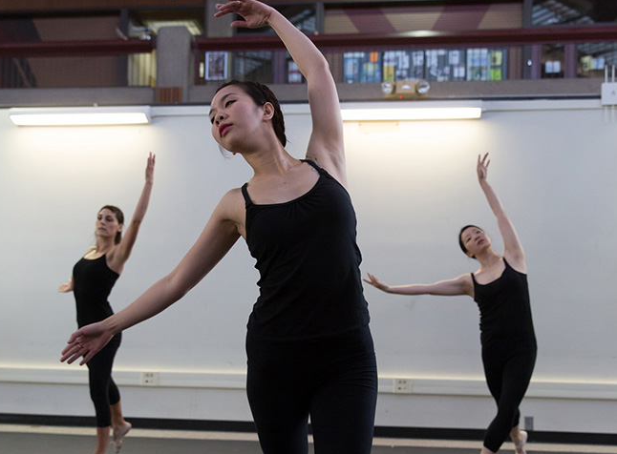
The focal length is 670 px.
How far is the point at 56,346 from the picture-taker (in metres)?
4.99

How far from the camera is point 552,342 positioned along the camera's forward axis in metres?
4.60

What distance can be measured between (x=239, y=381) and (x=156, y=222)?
134 cm

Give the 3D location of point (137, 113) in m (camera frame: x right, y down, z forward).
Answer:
(-1.28, -0.84, 4.97)

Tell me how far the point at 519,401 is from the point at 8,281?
12.5 ft

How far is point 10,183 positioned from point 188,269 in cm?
429

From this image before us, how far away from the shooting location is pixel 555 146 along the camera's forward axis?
4.76 m

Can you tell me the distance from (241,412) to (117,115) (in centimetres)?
237

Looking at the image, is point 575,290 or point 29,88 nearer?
point 575,290

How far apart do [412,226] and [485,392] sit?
126 cm

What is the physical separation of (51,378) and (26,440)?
583 mm

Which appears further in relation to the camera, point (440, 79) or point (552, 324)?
point (440, 79)

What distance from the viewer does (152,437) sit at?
4.60 meters

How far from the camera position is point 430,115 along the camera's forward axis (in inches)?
189

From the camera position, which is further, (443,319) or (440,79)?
(440,79)

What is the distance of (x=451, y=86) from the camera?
5.98m

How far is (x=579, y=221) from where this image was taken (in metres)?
4.67

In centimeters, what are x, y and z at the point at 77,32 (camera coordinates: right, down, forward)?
(-273, -230, 791)

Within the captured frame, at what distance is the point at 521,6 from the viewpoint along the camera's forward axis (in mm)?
7341

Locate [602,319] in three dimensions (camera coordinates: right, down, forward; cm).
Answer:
(202, 63, 459)

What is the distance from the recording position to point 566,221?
184 inches
